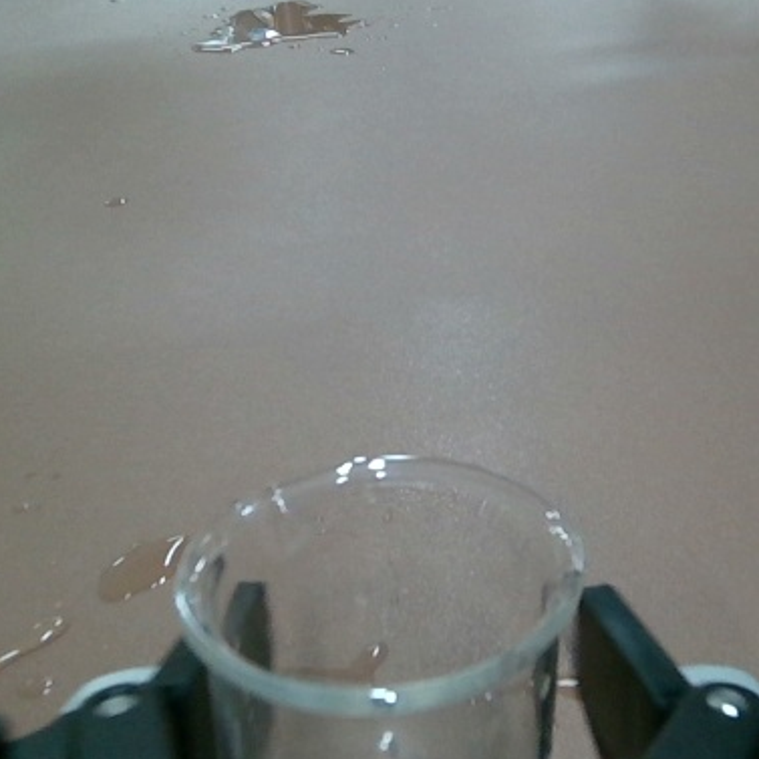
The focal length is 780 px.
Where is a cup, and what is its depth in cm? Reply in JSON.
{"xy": [375, 613], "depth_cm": 15.3}
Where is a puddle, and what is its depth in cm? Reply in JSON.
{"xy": [280, 27], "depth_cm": 60.2}
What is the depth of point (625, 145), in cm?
36.2
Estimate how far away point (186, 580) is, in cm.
15.8
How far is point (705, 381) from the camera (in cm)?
22.1
